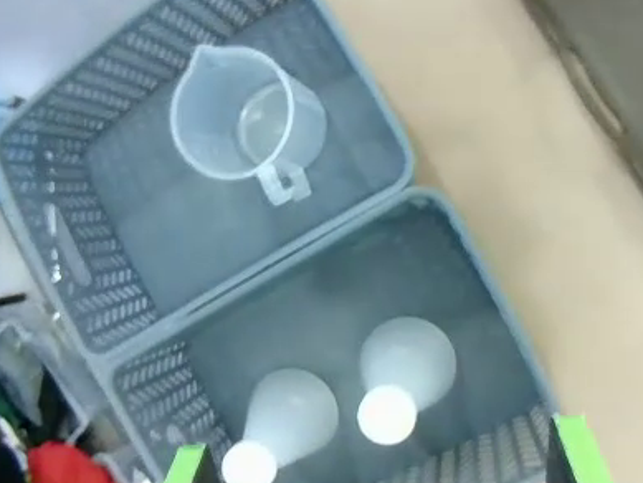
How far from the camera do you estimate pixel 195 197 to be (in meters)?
0.55

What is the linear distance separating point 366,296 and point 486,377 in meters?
0.13

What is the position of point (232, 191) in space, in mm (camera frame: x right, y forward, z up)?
(-81, 544, 46)

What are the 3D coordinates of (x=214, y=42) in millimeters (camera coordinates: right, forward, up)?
(-98, 526, 183)

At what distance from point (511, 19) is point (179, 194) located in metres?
0.34

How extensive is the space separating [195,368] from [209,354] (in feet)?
0.07

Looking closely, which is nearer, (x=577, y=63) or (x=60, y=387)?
(x=577, y=63)

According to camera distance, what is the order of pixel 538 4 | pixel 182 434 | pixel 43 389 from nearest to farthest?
pixel 538 4
pixel 182 434
pixel 43 389

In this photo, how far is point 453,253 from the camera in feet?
1.64

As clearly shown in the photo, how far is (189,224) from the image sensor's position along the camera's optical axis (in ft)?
1.83

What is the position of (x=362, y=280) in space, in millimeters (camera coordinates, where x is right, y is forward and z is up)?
(36, 520, -34)

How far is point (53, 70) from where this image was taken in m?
1.65

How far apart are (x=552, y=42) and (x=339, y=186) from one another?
21.9 centimetres

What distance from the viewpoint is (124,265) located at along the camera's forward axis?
0.56 m

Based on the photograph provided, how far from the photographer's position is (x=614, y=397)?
1.571ft

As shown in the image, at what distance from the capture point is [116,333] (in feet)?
1.64

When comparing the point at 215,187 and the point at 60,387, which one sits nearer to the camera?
the point at 215,187

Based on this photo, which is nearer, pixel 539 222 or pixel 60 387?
pixel 539 222

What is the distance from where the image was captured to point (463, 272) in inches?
19.62

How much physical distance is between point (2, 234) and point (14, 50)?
23.07 inches

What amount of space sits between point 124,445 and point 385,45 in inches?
57.70

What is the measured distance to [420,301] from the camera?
1.668ft

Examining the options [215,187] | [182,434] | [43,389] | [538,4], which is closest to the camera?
[538,4]
